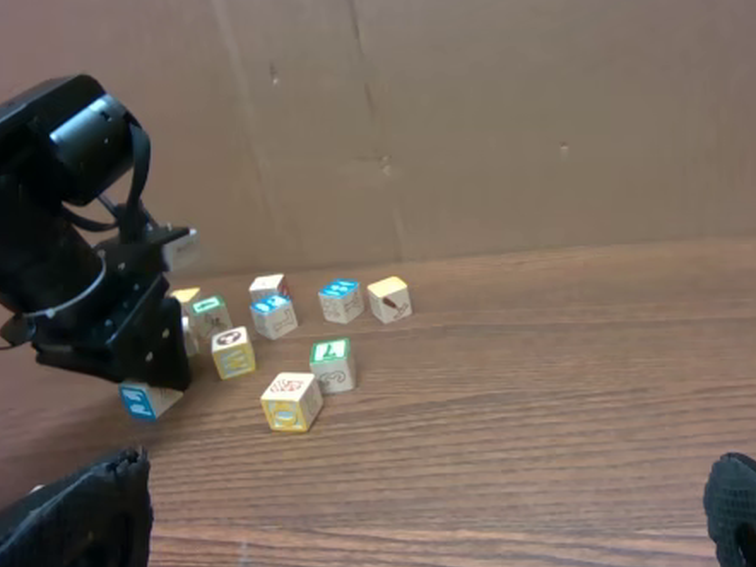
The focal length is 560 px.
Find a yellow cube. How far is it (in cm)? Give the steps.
Pixel: (231, 347)
Edge pixels: (226, 332), (240, 375)
Span in pixels = √((240 - 226)² + (375 - 332)²) = 45 px
True span ≈ 3.8 cm
Depth = focal length × true span / span in pixels = 560 × 3.8 / 45 = 47.3 cm
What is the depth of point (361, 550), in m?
0.302
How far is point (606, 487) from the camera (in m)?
0.316
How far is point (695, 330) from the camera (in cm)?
44.3
